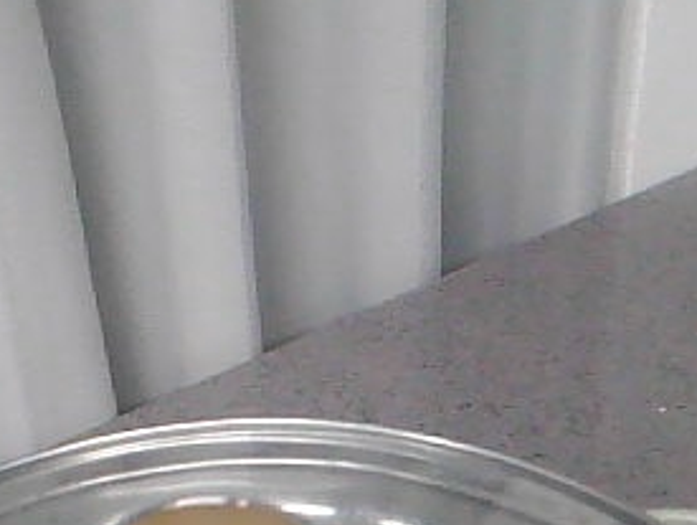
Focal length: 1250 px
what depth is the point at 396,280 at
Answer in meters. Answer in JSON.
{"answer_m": 0.681}
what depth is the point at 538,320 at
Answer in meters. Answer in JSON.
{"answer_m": 0.628}
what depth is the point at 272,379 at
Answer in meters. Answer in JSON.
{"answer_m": 0.584}
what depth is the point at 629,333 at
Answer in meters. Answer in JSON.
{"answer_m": 0.617}
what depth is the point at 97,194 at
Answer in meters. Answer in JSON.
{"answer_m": 0.577}
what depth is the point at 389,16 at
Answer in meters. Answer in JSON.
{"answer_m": 0.616}
